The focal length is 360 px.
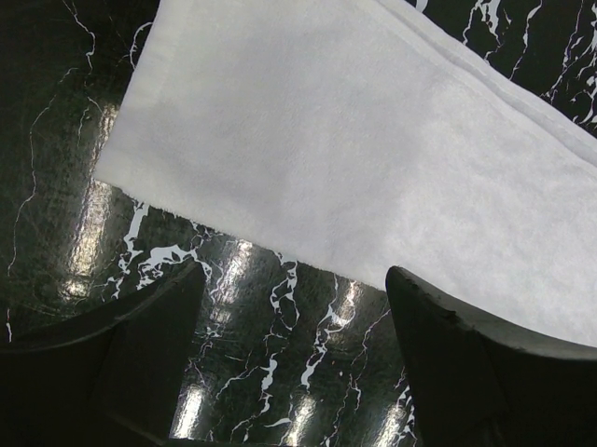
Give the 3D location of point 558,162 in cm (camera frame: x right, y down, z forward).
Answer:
(21.9, -5.5, 30.4)

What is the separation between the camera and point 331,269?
27.5 cm

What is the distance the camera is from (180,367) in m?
0.119

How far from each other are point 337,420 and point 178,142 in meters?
0.274

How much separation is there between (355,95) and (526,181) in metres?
0.169

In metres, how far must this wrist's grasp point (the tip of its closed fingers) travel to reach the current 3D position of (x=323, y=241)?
0.114

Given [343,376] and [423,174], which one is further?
[343,376]

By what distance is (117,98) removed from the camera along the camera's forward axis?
0.681 ft

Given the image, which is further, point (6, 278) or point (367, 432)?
point (367, 432)

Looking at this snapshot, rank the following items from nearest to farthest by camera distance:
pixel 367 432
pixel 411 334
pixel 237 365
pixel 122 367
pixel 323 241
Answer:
pixel 122 367 < pixel 411 334 < pixel 323 241 < pixel 237 365 < pixel 367 432

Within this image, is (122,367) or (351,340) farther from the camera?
(351,340)

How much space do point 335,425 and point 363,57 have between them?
1.007ft

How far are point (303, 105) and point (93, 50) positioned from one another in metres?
0.122

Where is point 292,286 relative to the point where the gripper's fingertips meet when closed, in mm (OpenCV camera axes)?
(-4, 26, 126)

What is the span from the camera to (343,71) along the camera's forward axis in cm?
23.3

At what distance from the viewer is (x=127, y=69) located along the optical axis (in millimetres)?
205

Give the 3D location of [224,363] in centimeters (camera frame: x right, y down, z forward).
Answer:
(-5.8, 10.6, 27.9)

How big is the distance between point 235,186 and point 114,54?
0.101 meters

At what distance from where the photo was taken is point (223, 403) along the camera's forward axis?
0.951 ft

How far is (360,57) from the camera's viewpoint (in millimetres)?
234

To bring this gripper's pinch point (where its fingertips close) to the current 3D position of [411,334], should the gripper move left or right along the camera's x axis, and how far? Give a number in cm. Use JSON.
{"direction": "right", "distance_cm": 3.8}

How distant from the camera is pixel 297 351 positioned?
29.4cm

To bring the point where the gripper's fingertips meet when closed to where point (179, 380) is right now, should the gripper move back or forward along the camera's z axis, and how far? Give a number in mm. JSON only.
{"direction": "back", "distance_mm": 30}

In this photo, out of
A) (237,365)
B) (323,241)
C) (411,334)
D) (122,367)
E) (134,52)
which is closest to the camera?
(122,367)

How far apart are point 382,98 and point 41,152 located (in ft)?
0.695

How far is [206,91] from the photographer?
0.719 feet

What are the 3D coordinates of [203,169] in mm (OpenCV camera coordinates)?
(-61, -36, 232)
